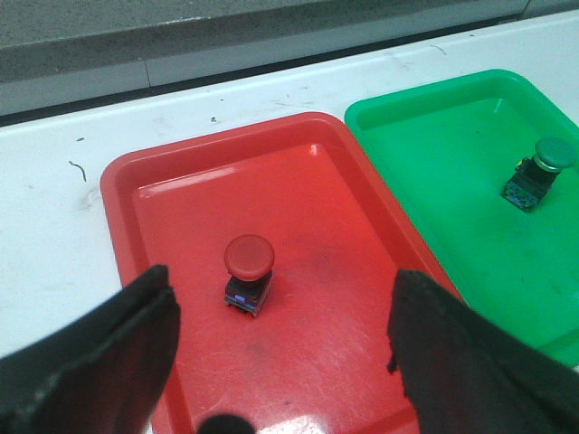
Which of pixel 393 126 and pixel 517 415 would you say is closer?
pixel 517 415

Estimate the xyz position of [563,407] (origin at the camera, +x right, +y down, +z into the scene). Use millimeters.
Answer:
(38, 30, 63)

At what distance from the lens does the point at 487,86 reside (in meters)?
0.568

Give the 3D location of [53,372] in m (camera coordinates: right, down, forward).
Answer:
(-0.034, 0.026, 0.065)

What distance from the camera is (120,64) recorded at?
49.6cm

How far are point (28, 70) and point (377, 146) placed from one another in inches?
14.85

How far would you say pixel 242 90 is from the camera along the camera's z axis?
55.9 centimetres

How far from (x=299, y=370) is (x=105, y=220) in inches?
9.11

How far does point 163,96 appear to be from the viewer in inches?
21.37

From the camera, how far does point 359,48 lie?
2.032 ft

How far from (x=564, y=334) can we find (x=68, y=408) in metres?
0.432

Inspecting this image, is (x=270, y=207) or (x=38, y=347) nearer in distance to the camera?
(x=38, y=347)

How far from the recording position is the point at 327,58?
2.004 ft

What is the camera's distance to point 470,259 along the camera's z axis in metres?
0.431

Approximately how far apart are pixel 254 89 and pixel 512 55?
1.226 ft

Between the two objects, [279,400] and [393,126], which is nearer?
[279,400]

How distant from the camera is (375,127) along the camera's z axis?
1.747ft

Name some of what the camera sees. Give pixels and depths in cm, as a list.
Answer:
- white table [54, 200]: 44.1 cm
- red tray [173, 181]: 46.4 cm
